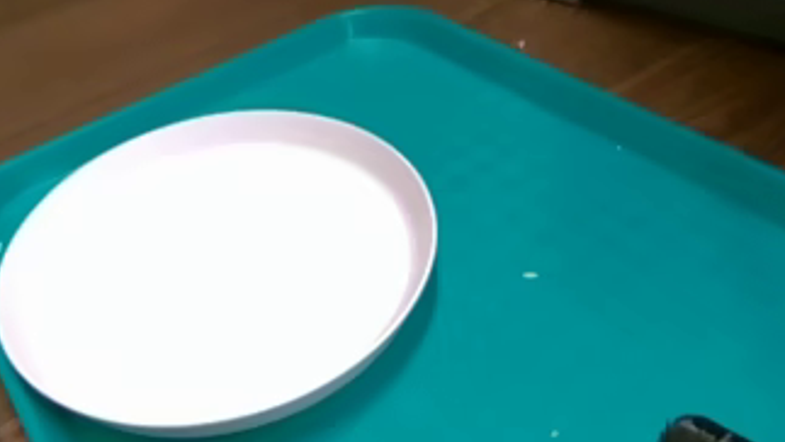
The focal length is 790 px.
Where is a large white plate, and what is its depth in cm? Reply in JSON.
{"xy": [219, 261], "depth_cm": 34.7}
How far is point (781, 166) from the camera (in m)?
0.353
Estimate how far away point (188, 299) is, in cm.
33.2
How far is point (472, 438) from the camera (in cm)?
26.5
